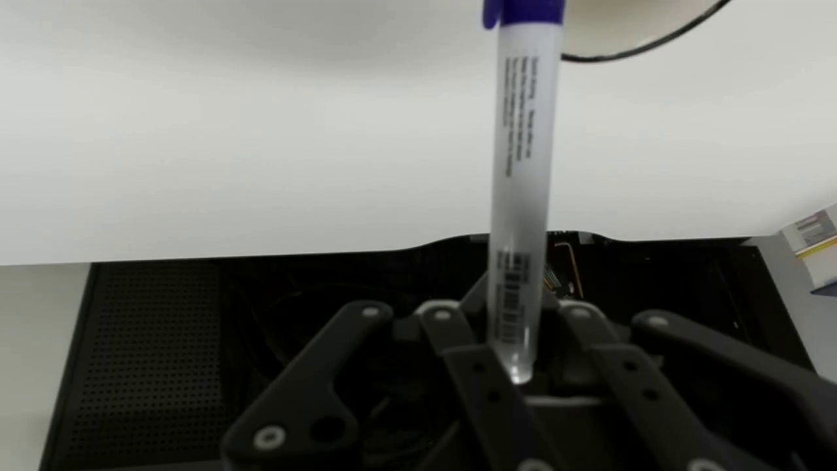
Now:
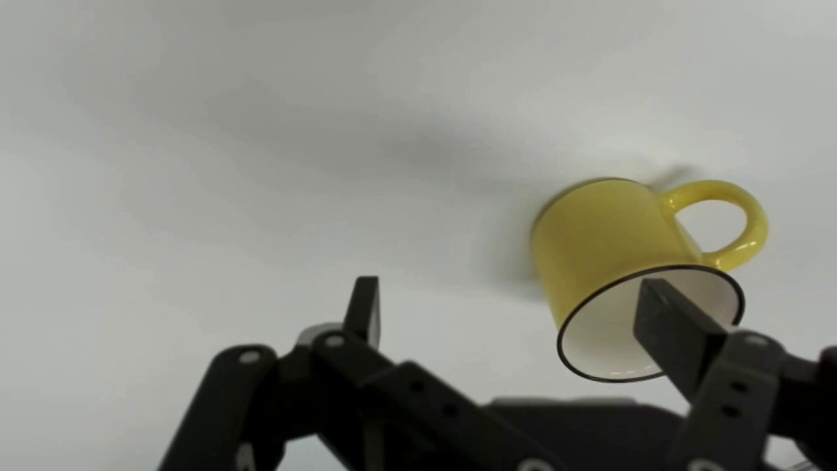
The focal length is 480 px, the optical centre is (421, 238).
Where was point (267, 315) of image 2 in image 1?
[133, 32]
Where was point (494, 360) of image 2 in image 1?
[452, 98]
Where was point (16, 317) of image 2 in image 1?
out of view
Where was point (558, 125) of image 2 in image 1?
out of view
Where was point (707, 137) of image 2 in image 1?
out of view
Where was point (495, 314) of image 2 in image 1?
[445, 23]
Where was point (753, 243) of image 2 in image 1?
out of view
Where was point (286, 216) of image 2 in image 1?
out of view
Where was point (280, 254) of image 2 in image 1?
out of view
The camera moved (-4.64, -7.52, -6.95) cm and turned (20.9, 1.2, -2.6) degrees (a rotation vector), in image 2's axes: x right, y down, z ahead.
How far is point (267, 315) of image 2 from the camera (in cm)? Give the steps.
Match in image 1: (133, 32)
Lens distortion: small
With the camera's turn undone = (133, 32) rotated by (-20.9, -1.2, 2.6) degrees = (150, 205)
Parallax in x = 150 - 267 = -117 px
Pixels from centre = 150 - 421 = -271 px
Depth = (focal length × move right - pixels from centre × move ahead) / parallax = (480 × (-4.64) - (-271) × (-6.95)) / (-117) = (-2227.2 - 1883.45) / (-117) = -4110.65 / (-117) = 35.1 cm
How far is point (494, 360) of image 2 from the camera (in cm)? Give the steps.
Match in image 1: (452, 98)
Lens distortion: small
With the camera's turn undone = (452, 98) rotated by (-20.9, -1.2, 2.6) degrees = (443, 278)
Parallax in y = 278 - 360 = -82 px
Pixels from centre = 278 - 238 = 40 px
Depth = (focal length × move down - pixels from centre × move ahead) / parallax = (480 × (-7.52) - 40 × (-6.95)) / (-82) = (-3609.6 - (-278)) / (-82) = -3331.6 / (-82) = 40.6 cm
